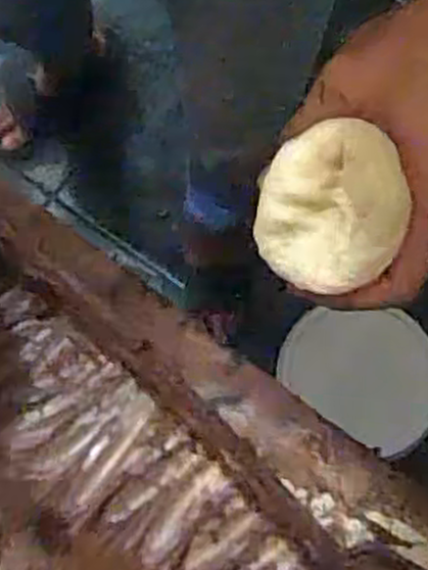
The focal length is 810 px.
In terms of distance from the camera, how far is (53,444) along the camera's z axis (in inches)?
18.73

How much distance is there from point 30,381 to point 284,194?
22.5 cm

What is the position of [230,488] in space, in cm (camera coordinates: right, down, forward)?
(1.0, 11.2, 47.1)

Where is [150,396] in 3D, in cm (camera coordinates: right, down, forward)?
(-3.6, 6.4, 48.7)

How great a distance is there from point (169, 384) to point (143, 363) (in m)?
0.020

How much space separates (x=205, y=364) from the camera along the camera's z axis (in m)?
0.492

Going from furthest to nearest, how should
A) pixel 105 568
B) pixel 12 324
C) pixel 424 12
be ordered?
pixel 12 324
pixel 105 568
pixel 424 12

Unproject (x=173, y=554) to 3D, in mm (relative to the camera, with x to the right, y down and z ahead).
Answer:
(-21, 142, 459)

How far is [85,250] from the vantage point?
0.508 metres

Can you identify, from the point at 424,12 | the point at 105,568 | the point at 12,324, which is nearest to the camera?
the point at 424,12

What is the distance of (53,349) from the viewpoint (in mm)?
494

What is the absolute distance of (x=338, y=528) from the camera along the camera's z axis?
1.541 ft

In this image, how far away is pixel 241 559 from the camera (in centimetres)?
46.0

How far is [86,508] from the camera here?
18.18 inches

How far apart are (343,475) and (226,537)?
0.245ft

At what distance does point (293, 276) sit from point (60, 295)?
21.0cm

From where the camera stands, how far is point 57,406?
1.586 feet

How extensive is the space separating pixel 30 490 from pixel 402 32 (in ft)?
1.020

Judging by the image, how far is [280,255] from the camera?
338 mm

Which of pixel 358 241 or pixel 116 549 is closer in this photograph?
pixel 358 241

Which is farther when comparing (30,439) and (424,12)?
(30,439)

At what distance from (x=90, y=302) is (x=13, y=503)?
11.8 centimetres

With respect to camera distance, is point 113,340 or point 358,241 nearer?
point 358,241
